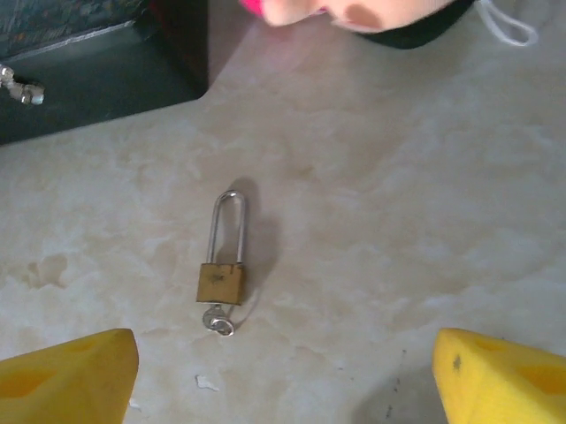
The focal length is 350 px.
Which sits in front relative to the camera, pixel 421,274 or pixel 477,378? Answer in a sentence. Pixel 477,378 is closer to the camera.
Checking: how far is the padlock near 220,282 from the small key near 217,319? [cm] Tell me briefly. About 2.5 cm.
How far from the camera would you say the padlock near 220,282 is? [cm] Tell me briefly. 22.2 cm.
